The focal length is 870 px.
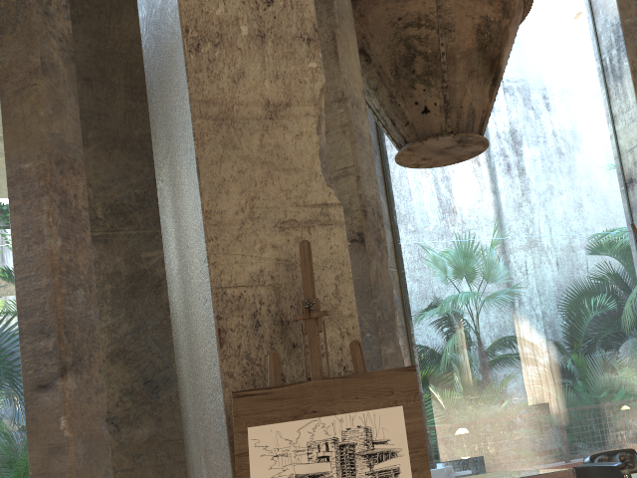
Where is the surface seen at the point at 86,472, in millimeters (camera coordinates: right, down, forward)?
(-1244, 1250, 4641)

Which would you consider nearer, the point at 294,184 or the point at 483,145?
the point at 294,184

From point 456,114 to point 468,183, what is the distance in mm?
45397

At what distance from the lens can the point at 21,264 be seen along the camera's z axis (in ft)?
16.2

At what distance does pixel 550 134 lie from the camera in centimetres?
5385

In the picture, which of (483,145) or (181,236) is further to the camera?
(483,145)

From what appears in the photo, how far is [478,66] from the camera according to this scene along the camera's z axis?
24.0ft

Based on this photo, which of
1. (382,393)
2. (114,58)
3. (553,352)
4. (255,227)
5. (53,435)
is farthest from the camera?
(553,352)

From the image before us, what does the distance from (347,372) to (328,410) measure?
532 mm

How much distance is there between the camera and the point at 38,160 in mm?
4993

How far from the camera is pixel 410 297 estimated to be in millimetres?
50294

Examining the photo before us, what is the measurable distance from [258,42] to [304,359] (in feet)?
4.90

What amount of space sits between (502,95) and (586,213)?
915cm

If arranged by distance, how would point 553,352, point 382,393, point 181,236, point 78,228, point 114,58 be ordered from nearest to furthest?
point 382,393, point 181,236, point 78,228, point 114,58, point 553,352

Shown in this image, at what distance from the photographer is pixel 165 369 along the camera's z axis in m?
7.17

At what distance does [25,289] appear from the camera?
4898 millimetres

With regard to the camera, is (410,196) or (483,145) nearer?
(483,145)

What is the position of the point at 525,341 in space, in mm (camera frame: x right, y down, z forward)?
(11757, 5805, 49156)

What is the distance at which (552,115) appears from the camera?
5512cm

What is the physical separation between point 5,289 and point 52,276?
43624 millimetres

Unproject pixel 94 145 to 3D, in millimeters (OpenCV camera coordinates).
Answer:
(-1822, -749, 7253)

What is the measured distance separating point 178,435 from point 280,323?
12.7 ft

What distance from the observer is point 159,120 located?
4.55 metres
